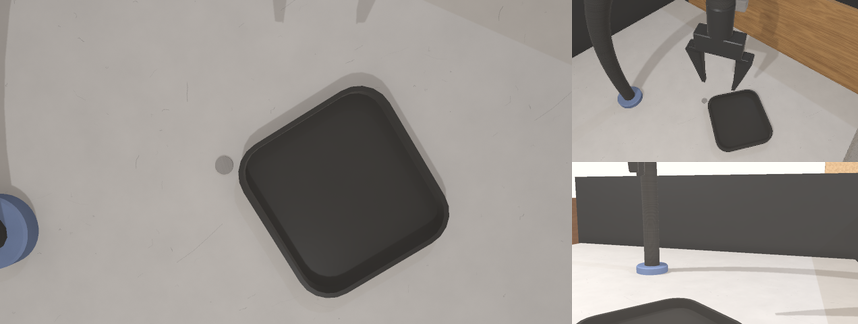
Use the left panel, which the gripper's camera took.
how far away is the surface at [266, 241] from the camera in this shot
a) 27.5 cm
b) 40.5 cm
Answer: b
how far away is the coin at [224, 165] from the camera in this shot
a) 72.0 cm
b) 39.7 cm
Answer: b
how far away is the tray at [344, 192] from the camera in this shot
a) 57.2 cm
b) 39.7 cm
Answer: b
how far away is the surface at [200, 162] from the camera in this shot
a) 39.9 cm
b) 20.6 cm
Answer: a
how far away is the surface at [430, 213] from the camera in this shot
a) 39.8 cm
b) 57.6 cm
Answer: a
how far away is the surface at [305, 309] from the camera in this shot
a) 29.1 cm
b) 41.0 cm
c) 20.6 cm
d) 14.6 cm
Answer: b
